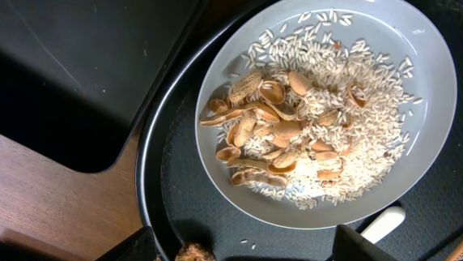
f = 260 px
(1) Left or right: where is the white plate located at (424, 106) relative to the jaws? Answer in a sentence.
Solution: Compared with the jaws, the white plate located at (424, 106) is off to the right.
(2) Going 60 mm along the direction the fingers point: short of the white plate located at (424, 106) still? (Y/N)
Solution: Y.
